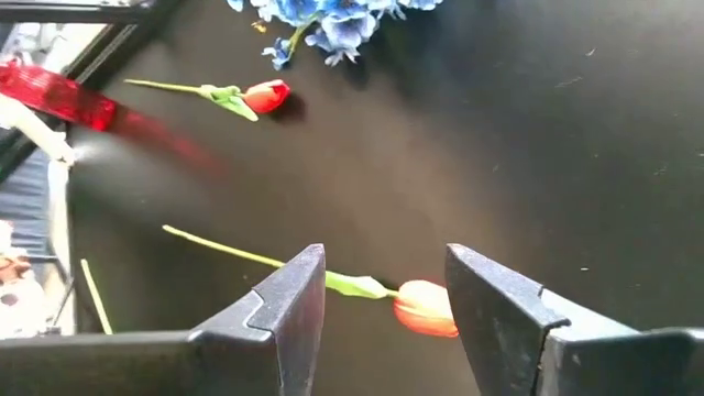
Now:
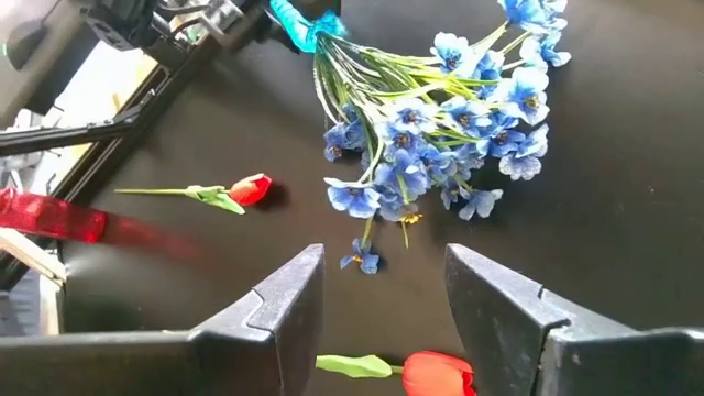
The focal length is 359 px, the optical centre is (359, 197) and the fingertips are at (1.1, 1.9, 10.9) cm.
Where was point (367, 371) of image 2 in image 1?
[361, 291]
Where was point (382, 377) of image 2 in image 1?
[373, 299]
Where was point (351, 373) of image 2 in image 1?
[344, 290]
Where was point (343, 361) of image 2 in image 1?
[339, 279]
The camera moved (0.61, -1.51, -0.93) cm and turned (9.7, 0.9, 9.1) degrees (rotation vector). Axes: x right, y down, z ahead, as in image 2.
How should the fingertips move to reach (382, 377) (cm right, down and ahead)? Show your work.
Match in image 1: (373, 299)
Lens distortion: small, but the parallax is too slight for a reliable depth
Estimated depth: about 27.3 cm
Right of the camera = (x - centre x) * depth / focal length = (382 - 359) * 27.3 / 359 = 1.7 cm
Down from the camera = (y - centre y) * depth / focal length = (377 - 197) * 27.3 / 359 = 13.7 cm
From the fingertips = (right, down, depth) - fingertips = (1.7, 13.7, 27.3) - (1.1, 1.9, 10.9) = (0.6, 11.8, 16.4) cm
Would closing now pinch that exact spot? no
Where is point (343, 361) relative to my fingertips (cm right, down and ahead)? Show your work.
Match in image 1: (339, 279)
Lens distortion: small, but the parallax is too slight for a reliable depth
Estimated depth: about 28.1 cm
Right of the camera = (x - centre x) * depth / focal length = (343 - 359) * 28.1 / 359 = -1.3 cm
Down from the camera = (y - centre y) * depth / focal length = (361 - 197) * 28.1 / 359 = 12.8 cm
From the fingertips = (right, down, depth) - fingertips = (-1.3, 12.8, 28.1) - (1.1, 1.9, 10.9) = (-2.4, 10.9, 17.2) cm
Would closing now pinch that exact spot? no
